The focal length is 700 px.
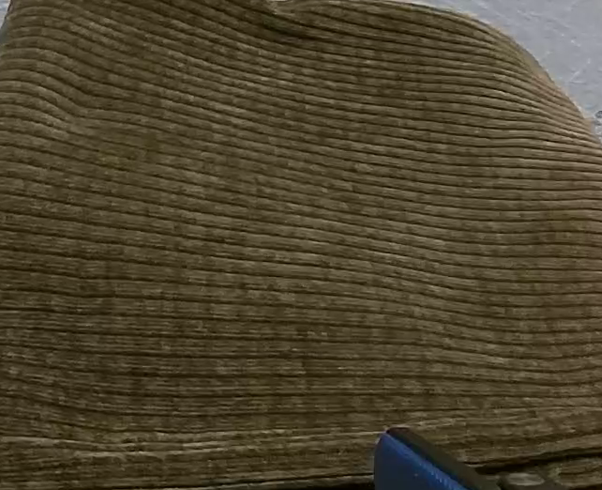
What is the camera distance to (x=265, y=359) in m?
0.212

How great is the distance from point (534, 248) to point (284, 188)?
11.5cm

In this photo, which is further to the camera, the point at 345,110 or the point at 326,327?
the point at 345,110

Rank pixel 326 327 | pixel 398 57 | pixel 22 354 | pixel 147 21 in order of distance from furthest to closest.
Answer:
1. pixel 398 57
2. pixel 147 21
3. pixel 326 327
4. pixel 22 354

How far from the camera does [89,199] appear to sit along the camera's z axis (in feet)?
0.690

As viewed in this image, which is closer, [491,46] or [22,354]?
[22,354]

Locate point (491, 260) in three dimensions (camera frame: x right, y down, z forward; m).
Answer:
(0.079, 0.006, 0.280)

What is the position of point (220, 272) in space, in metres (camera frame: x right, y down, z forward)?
(-0.025, 0.009, 0.218)

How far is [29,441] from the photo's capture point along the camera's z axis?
0.175m

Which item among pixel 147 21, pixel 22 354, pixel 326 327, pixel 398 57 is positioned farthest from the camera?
pixel 398 57

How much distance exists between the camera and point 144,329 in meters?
0.200

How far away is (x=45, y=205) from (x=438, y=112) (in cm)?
19.0

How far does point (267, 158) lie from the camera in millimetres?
261

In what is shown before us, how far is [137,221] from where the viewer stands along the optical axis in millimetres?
215

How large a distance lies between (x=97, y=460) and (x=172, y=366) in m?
0.036

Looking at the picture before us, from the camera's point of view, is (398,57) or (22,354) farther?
(398,57)

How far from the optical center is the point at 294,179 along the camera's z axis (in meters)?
0.261

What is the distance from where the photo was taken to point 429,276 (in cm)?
26.0

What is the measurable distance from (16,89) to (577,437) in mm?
234

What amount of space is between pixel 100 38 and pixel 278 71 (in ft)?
0.259

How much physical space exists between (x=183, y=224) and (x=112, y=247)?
26 millimetres

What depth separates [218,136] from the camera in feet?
0.841

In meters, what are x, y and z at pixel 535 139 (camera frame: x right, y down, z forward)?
(0.116, -0.051, 0.323)
